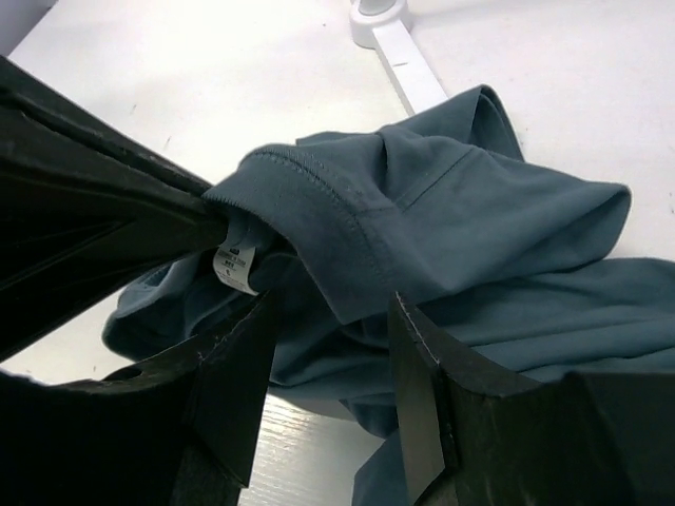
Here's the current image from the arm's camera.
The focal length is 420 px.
- pixel [576, 92] z-depth: 319 millimetres
- depth reading for pixel [257, 259]: 162 millimetres
- pixel [416, 167] distance from lens: 201 millimetres
- pixel [455, 231] ↔ pixel [15, 371] distance: 336 millimetres
- pixel [509, 341] observed depth: 161 millimetres
- pixel [416, 167] to pixel [361, 312] straight line: 78 millimetres
- est. distance pixel [257, 259] to pixel [509, 341]: 103 millimetres
